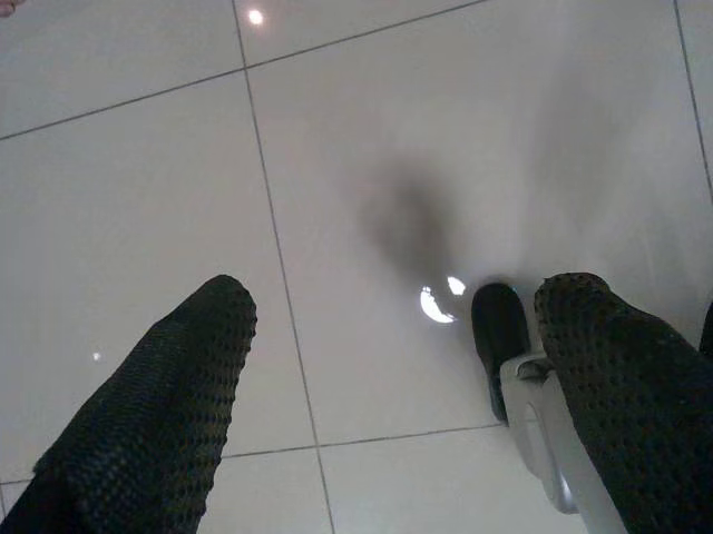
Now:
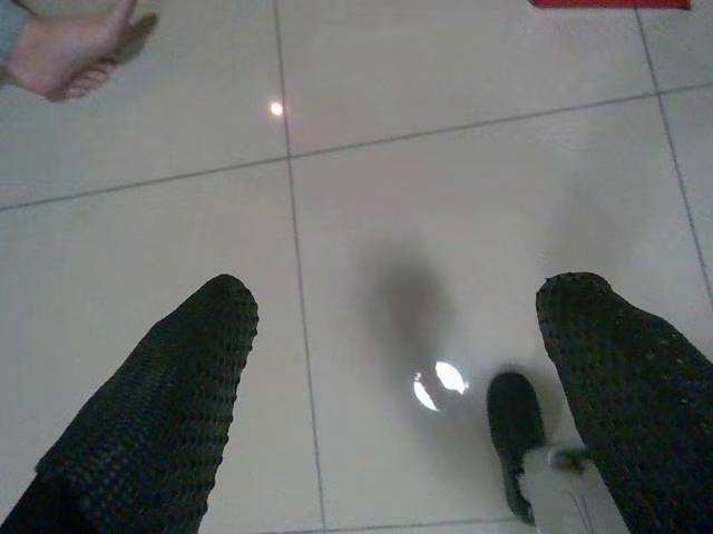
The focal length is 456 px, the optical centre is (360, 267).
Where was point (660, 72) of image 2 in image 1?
out of view
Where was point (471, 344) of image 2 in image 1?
[453, 257]
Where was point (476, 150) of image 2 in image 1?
[450, 41]
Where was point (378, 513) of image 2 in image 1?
[368, 427]
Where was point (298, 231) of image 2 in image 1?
[262, 151]
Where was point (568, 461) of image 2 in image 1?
[535, 375]
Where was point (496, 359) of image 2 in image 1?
[479, 271]
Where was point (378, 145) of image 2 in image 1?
[341, 44]
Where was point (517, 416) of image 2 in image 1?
[501, 327]
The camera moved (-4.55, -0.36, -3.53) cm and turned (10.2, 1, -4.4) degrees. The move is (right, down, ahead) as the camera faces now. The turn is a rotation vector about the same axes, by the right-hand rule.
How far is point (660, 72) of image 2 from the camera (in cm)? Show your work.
Match in image 1: out of view, so can't triangulate
Estimated depth: about 64.7 cm
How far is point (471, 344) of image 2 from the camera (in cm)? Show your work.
Match in image 1: (453, 257)
Lens distortion: small
Without the rotation = (453, 257) rotated by (-10.2, -1, 4.4) degrees = (443, 346)
Shift in x = 443 - 471 = -28 px
Pixels from centre = 443 - 360 = 83 px
Depth = (focal length * move right - pixels from centre * move ahead) / shift = (456 * (-4.55) - 83 * (-3.53)) / (-28) = (-2074.8 - (-292.99)) / (-28) = -1781.81 / (-28) = 63.6 cm
